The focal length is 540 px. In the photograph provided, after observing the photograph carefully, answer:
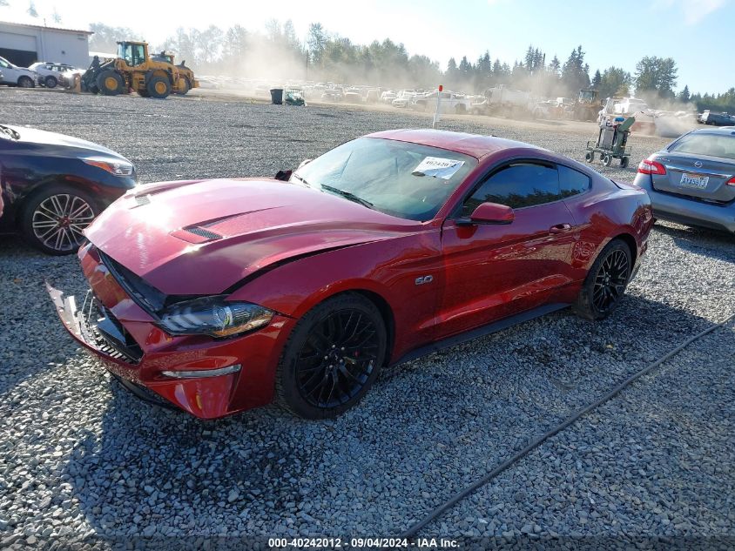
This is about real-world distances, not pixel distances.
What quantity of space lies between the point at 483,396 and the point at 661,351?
74.5 inches

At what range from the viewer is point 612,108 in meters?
39.8

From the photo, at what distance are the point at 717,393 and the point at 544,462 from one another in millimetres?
1752

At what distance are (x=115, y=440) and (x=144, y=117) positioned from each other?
1735 cm

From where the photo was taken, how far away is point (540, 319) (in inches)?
195

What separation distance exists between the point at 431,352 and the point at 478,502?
3.53ft

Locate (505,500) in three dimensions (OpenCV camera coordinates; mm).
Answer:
(685, 1118, 2701)

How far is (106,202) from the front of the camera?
5.44m

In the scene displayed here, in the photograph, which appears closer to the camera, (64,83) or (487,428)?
(487,428)

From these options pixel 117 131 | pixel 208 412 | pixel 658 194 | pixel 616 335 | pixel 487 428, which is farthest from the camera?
pixel 117 131

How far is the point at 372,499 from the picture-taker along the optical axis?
2637mm

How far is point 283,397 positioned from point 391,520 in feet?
2.74

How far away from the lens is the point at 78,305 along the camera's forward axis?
10.8 ft

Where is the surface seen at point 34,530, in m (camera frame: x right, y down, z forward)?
(-1.39, 1.06, 2.27)

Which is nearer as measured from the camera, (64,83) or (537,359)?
(537,359)

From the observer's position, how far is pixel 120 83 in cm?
2737

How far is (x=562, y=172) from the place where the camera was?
448 centimetres

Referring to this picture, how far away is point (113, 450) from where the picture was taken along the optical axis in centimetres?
277

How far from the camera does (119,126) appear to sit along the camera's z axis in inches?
600

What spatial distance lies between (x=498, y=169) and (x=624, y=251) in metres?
1.87

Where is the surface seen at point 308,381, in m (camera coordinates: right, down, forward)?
(-0.32, 0.58, 2.98)

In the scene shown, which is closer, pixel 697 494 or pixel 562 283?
pixel 697 494

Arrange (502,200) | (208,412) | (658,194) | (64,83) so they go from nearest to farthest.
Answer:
(208,412), (502,200), (658,194), (64,83)
